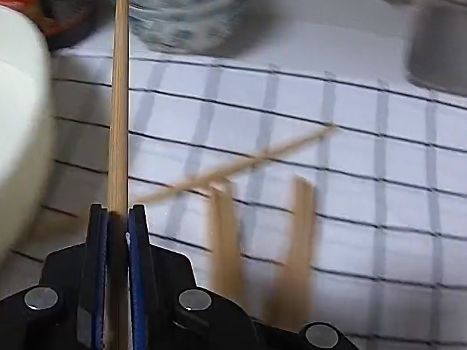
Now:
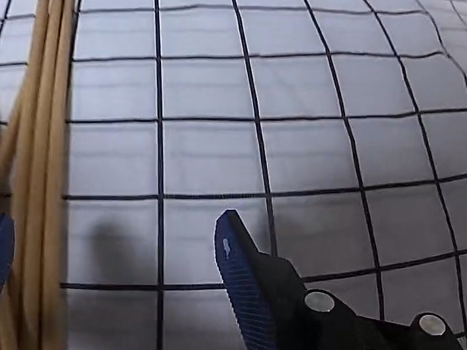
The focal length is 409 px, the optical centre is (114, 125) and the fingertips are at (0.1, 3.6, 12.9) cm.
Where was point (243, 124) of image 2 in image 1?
[420, 346]
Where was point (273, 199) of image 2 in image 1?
out of view
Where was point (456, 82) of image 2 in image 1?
out of view
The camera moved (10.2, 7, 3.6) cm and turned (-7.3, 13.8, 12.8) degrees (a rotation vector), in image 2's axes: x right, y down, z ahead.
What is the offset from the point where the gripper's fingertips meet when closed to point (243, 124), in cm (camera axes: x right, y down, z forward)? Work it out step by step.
In image 1: (420, 346)
Lens distortion: too large to triangulate
Estimated depth ≈ 18.6 cm
Right of the camera ≈ 6.1 cm
Down from the camera ≈ 0.0 cm
Offset = (right, down, depth) - fingertips = (6.1, 0.0, 18.6) - (0.1, 3.6, 12.9) = (6.0, -3.6, 5.7) cm
Between the fingers? no
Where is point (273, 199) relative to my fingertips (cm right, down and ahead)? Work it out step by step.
In image 1: out of view, so can't triangulate
Estimated depth ≈ 16.5 cm
Right of the camera ≈ 6.9 cm
Down from the camera ≈ 3.2 cm
Offset = (right, down, depth) - fingertips = (6.9, 3.2, 16.5) - (0.1, 3.6, 12.9) = (6.8, -0.4, 3.6) cm
Between the fingers? no
